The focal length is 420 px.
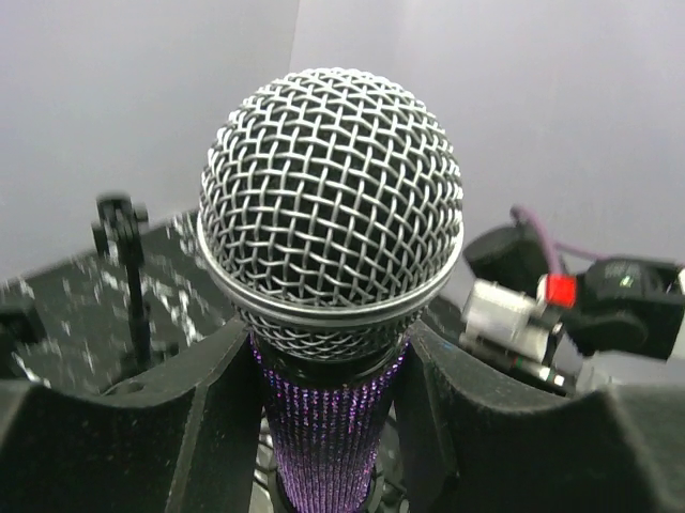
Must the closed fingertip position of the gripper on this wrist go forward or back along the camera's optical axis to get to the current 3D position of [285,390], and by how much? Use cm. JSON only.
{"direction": "back", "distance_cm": 4.8}

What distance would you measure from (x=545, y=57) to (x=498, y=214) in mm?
236

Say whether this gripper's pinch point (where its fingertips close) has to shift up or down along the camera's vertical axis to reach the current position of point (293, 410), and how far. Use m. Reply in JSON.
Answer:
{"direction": "down", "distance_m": 0.020}

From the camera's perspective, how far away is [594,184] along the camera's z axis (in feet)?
1.90

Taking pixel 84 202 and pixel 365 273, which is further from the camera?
pixel 84 202

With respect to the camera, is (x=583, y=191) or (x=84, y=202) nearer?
(x=583, y=191)

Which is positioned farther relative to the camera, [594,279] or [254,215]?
[594,279]

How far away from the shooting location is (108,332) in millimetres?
576

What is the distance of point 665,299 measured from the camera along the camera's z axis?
30.9 centimetres

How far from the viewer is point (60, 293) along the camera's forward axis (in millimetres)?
612

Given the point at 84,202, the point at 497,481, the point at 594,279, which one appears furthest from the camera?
the point at 84,202

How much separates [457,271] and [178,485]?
753 mm

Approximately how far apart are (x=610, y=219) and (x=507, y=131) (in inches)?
7.53

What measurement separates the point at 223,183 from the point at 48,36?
602 mm

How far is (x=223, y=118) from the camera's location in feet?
2.59

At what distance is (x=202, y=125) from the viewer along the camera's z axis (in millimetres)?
760

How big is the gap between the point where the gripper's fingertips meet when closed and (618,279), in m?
0.30

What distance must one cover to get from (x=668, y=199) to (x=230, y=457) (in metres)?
0.64

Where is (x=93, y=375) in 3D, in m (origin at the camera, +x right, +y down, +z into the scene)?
(-0.304, 0.146, 0.524)

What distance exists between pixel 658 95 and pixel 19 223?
852 mm

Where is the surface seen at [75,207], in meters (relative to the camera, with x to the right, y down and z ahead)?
(-0.401, -0.081, 0.642)

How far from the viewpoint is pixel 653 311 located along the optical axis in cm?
31.3

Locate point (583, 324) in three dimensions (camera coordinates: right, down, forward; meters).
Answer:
(0.200, 0.052, 0.333)

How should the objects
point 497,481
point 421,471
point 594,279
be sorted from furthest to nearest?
point 594,279
point 421,471
point 497,481

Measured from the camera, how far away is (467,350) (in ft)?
1.08

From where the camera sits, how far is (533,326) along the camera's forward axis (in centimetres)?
27.8

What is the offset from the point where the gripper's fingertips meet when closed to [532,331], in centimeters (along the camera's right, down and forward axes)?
(13.8, 3.1, 13.8)
